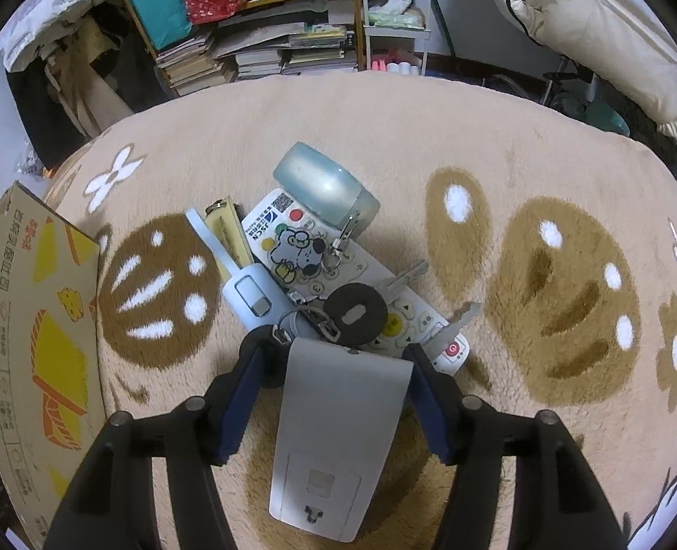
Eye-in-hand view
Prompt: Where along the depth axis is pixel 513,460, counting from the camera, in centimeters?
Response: Close to 11.2 centimetres.

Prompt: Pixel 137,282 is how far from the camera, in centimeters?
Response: That's 16.6 centimetres.

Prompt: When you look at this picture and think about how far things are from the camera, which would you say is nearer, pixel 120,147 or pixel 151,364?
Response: I'd say pixel 151,364.

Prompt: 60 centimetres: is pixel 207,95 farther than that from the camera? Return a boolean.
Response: false

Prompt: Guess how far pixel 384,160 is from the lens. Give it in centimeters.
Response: It's roughly 18.9 centimetres from the lens.

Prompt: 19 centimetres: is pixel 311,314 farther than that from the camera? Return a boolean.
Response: false

